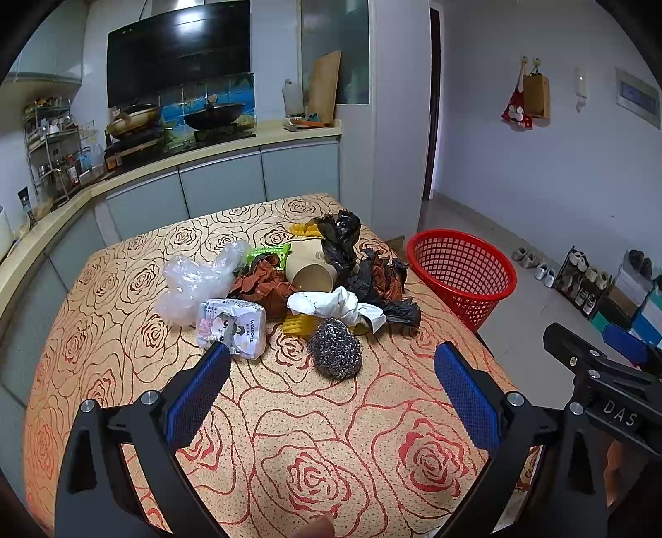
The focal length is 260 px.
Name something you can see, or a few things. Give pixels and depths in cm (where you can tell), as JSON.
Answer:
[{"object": "tissue packet", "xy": [231, 329], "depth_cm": 23.9}, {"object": "cardboard cup", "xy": [308, 265], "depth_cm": 28.9}, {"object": "clear plastic bag", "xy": [193, 286]}, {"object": "steel scourer", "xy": [334, 349], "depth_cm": 21.2}, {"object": "counter", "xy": [103, 185]}, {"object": "crumpled white paper", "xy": [331, 304], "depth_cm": 23.5}]

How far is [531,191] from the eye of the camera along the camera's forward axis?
141.2 centimetres

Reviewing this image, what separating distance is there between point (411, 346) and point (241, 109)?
128.5cm

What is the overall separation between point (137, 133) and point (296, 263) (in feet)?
3.83

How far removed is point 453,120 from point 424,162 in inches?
52.93

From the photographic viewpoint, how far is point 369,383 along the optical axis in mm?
225

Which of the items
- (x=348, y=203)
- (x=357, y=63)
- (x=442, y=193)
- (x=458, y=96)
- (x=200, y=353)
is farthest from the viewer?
(x=442, y=193)

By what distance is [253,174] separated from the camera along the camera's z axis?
3.309ft

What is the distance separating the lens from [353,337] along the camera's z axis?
224 millimetres

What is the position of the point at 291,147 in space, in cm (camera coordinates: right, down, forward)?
(-17.1, -56.6, 101.9)

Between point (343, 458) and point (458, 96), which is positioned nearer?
point (343, 458)

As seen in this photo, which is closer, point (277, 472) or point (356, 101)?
point (277, 472)

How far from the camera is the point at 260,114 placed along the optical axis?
4.303 feet

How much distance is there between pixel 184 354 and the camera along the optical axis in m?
0.25

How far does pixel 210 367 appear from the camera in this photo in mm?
88

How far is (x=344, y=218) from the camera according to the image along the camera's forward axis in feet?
1.02

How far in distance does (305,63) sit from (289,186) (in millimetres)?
865

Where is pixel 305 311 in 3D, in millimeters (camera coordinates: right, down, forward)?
(-22, 32, 224)
